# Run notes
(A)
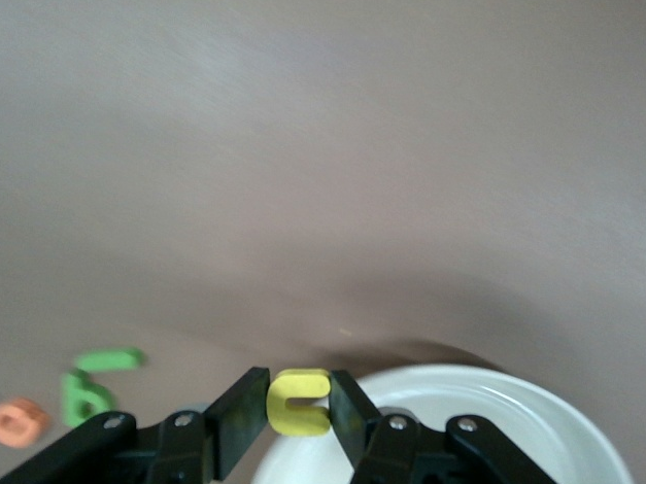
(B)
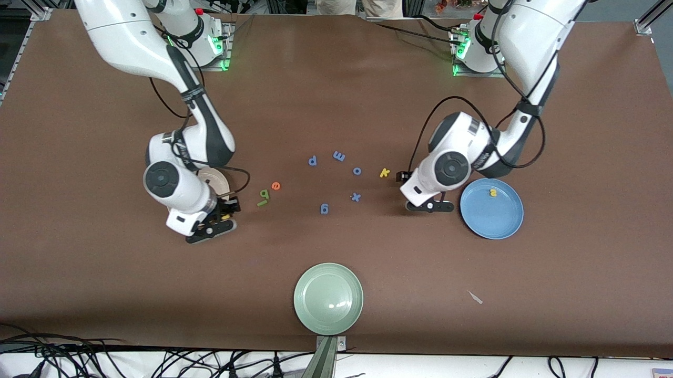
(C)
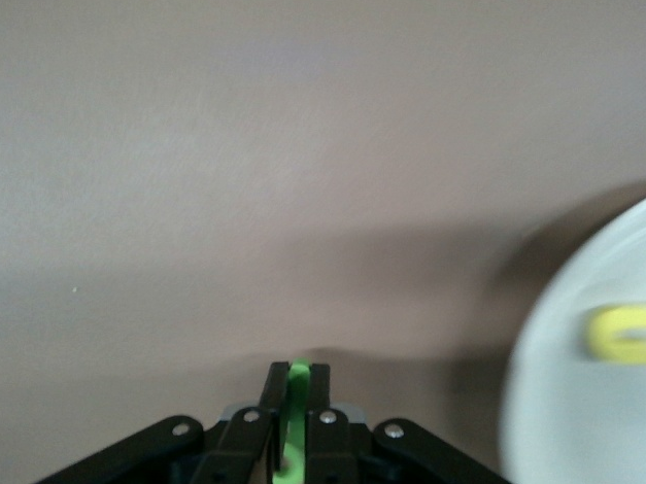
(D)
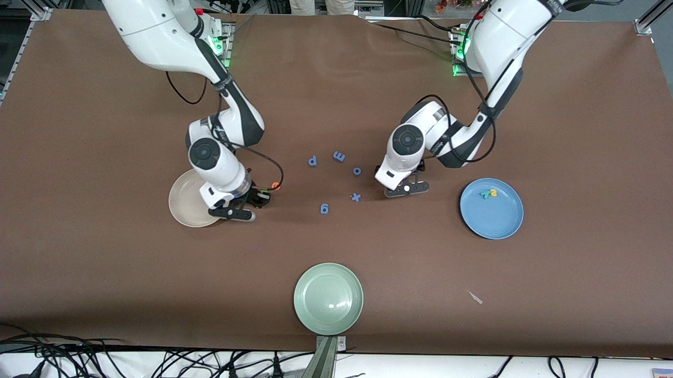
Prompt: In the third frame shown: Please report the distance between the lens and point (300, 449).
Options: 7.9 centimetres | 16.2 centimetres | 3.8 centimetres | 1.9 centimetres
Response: 16.2 centimetres

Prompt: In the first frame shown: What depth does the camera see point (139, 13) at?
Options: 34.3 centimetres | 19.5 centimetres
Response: 19.5 centimetres

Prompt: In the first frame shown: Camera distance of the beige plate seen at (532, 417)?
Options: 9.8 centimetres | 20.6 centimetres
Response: 20.6 centimetres

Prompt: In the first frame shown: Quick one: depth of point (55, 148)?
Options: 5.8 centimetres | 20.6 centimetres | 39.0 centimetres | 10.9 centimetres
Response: 20.6 centimetres

